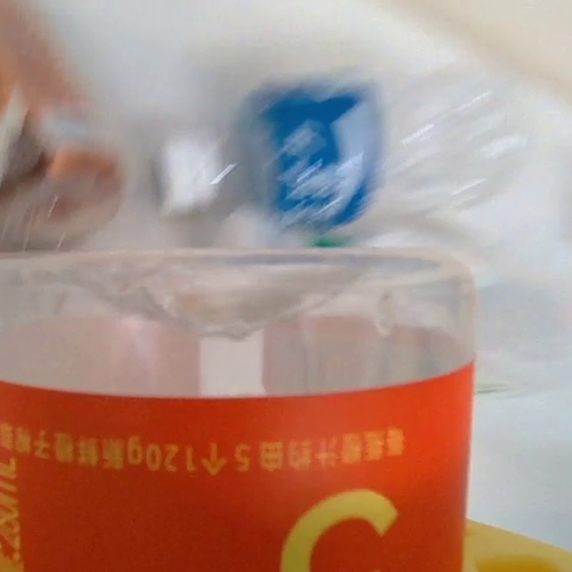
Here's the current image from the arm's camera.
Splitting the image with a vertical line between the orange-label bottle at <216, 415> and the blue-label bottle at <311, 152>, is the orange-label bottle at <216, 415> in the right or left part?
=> left
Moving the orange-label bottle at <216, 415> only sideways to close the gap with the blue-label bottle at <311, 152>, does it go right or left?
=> right
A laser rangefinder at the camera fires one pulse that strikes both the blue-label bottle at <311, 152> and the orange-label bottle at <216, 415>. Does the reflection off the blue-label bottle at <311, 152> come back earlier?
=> no
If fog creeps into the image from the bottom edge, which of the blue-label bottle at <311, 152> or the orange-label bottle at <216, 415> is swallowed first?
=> the orange-label bottle
